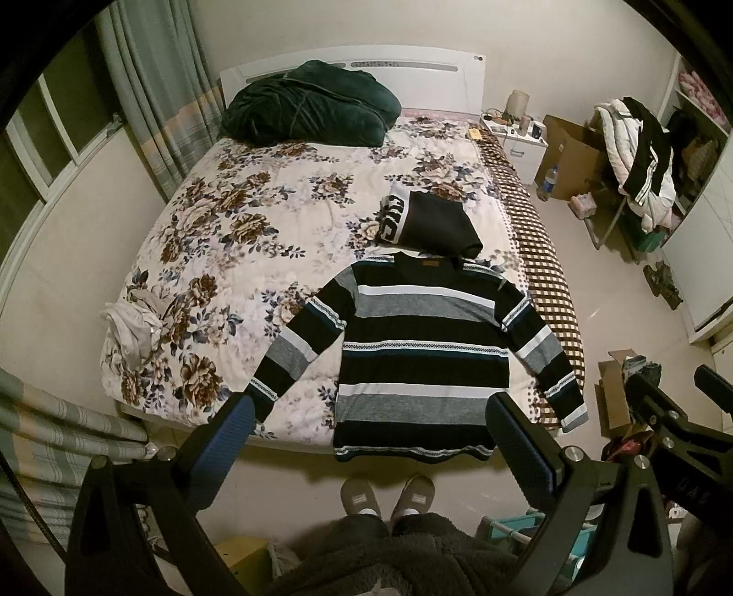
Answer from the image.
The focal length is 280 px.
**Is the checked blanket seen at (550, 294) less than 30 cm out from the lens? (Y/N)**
N

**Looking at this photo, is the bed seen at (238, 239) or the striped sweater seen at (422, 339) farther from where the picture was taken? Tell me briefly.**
The bed is the more distant one.

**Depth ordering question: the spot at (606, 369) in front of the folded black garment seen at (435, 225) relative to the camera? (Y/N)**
N

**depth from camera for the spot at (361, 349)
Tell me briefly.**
73.5 cm.

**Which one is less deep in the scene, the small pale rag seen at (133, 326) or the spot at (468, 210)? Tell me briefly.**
The small pale rag seen at (133, 326) is the nearer one.

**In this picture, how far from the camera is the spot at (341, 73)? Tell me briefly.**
Roughly 116.5 cm.

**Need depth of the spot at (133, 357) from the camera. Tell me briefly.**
It's 65.3 cm away.

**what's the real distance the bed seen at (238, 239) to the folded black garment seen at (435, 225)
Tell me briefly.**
Estimated: 68.9 cm.

